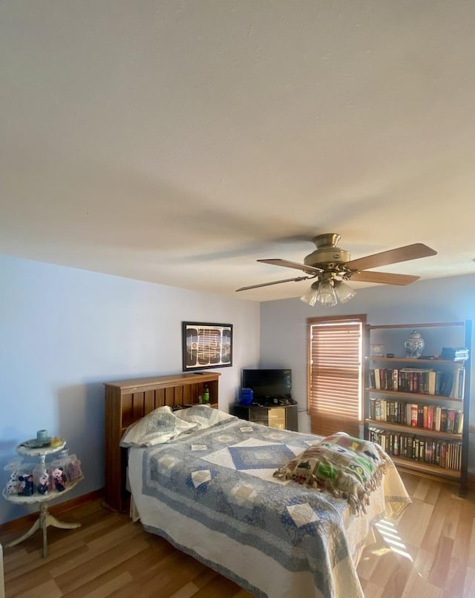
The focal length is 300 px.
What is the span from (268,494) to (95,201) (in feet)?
6.44

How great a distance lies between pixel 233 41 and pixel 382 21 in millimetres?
331

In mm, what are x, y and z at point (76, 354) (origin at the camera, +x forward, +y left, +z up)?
(2840, 1539, -533)

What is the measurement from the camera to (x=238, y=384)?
15.4 ft

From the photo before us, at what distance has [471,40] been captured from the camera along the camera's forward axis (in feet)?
2.27

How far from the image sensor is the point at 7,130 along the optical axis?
966mm

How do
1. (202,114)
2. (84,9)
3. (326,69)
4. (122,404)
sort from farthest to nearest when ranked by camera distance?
1. (122,404)
2. (202,114)
3. (326,69)
4. (84,9)

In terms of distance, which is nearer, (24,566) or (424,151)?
(424,151)

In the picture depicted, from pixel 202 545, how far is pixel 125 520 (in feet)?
3.35

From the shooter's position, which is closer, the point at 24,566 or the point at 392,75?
the point at 392,75

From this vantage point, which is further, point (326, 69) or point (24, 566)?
point (24, 566)

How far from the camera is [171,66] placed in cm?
76

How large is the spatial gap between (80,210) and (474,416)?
4.10 meters

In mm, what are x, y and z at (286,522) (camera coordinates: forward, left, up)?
(1643, -273, -1242)

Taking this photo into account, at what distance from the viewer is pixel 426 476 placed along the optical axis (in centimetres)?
331

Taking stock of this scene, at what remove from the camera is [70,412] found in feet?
9.11

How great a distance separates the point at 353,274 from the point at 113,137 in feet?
5.30

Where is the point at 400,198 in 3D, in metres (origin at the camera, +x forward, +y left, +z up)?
(1.44, -0.79, 0.49)

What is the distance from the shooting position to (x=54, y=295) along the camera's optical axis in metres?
2.73

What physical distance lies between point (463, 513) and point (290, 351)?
8.59 feet

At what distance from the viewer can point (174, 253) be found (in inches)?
91.3

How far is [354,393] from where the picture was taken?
402 centimetres

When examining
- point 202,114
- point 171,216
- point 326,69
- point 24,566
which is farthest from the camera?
point 24,566
